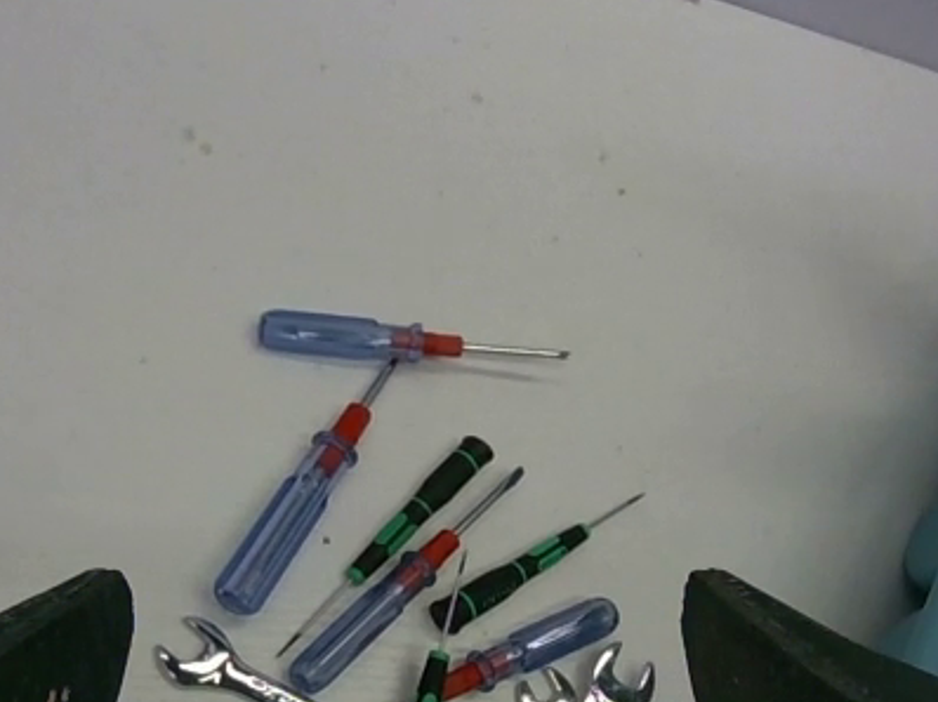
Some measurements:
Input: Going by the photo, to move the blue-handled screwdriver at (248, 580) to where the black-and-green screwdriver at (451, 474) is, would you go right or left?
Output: right
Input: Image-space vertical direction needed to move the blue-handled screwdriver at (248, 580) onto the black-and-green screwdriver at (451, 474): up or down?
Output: up
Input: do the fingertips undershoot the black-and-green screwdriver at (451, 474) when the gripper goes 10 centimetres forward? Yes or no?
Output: yes
